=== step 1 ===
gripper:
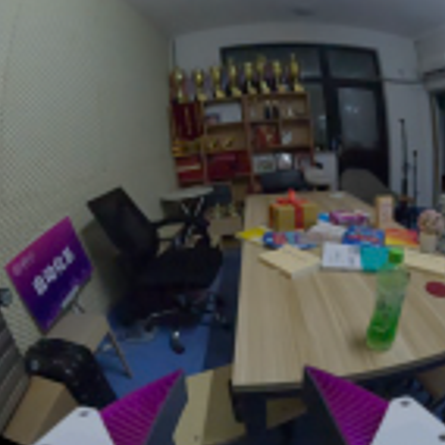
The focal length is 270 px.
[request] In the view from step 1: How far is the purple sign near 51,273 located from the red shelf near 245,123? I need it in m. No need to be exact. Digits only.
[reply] 2.8
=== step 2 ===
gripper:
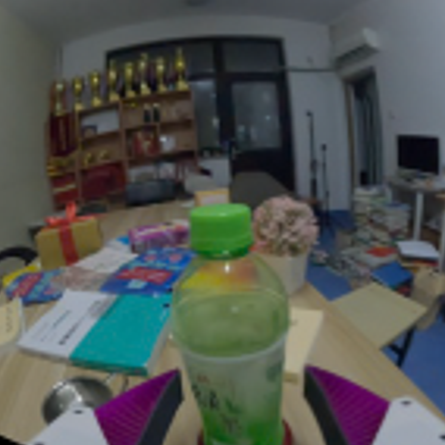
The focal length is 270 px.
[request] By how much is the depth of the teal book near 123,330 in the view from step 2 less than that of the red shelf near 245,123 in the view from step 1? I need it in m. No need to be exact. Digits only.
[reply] 3.0
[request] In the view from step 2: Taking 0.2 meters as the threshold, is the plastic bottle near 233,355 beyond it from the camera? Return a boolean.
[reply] False
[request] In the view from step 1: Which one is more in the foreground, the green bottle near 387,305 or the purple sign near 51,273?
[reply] green bottle
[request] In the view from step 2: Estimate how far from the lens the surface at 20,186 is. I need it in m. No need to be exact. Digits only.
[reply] 2.1
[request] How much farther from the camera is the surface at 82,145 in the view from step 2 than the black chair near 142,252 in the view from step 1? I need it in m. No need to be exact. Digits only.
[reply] 1.1
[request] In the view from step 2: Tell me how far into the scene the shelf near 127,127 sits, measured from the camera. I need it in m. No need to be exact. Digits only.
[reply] 2.8
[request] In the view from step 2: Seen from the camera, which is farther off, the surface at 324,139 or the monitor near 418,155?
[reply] surface at 324,139
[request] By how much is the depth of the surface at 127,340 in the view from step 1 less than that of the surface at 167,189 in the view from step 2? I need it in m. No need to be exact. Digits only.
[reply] 0.5
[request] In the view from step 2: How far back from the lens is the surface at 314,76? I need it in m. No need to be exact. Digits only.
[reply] 3.2
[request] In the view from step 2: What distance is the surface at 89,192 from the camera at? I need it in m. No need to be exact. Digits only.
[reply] 2.9
